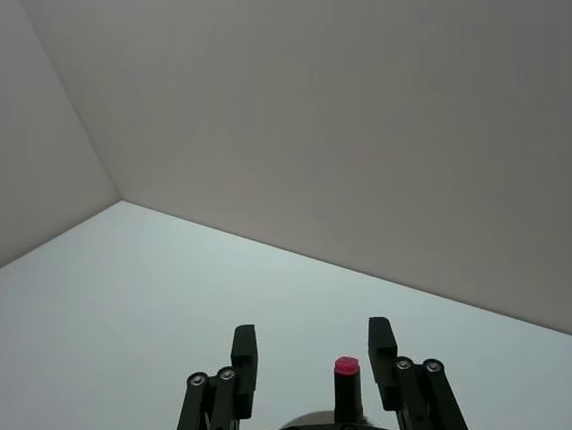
In this image, is the spot at [241, 112] over 20 cm away from the camera? (yes/no)
=> Yes
In this picture, how far from the camera is the spot at [110, 262], in cm?
=> 60.6
What's the range from the camera to the spot at [225, 46], in cm?
=> 44.7
From where this photo was taken, how far away is the spot at [252, 223], in cm?
=> 61.2
Is the spot at [269, 226] farther from the camera than the spot at [154, 170], or is it the other way around?
=> spot at [154, 170]
How far is it from the spot at [475, 420] over to the spot at [110, 262], in cm?
=> 49.5
what is distance of the spot at [475, 420] to the camera
I need it in cm.
=> 32.4
